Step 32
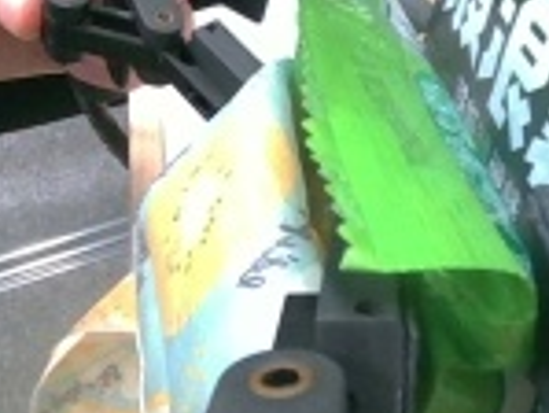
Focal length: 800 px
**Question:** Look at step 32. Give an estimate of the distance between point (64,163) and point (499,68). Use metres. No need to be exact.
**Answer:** 1.6 meters

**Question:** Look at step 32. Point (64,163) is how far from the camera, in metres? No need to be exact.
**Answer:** 1.6 meters

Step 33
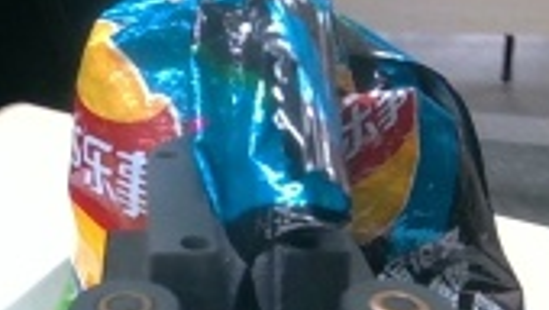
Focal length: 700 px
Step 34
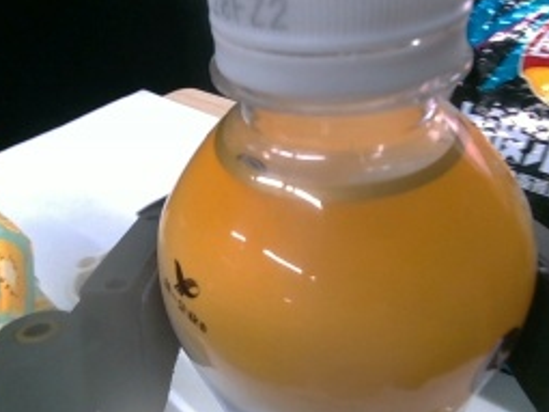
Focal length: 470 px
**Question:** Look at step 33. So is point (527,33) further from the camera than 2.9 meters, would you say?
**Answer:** no

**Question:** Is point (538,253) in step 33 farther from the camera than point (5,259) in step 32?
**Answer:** no

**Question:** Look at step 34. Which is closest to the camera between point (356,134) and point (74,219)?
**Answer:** point (356,134)

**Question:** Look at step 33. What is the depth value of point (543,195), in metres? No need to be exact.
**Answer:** 1.5 meters

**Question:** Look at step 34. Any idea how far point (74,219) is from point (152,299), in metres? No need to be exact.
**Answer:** 0.4 meters

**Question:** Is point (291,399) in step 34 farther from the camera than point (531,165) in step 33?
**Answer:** no

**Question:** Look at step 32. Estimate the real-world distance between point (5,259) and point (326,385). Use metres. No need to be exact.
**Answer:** 1.5 meters

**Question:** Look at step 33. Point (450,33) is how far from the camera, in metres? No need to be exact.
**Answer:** 1.6 meters

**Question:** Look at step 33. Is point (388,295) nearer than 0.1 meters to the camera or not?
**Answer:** yes

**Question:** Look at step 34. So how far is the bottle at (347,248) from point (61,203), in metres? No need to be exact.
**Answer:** 0.4 meters

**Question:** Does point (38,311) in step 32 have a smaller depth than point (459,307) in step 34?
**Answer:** no

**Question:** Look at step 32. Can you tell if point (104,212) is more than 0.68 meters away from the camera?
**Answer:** yes

